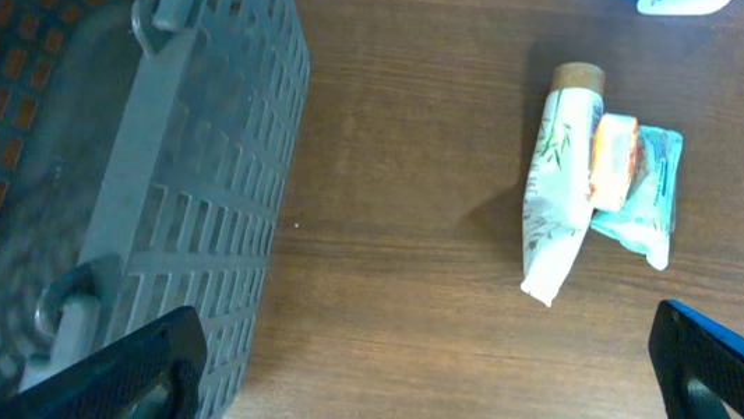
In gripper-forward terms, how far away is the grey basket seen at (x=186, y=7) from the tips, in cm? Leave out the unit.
11.2

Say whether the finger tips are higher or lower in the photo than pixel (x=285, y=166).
lower

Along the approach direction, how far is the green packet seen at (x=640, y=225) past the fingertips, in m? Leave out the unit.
0.247

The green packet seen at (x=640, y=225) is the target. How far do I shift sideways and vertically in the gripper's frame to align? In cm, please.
right: 17.4, down: 13.6

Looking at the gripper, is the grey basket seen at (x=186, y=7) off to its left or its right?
left

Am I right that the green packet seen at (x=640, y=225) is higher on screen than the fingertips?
yes

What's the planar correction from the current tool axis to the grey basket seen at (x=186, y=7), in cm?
left: 9.4, up: 5.2

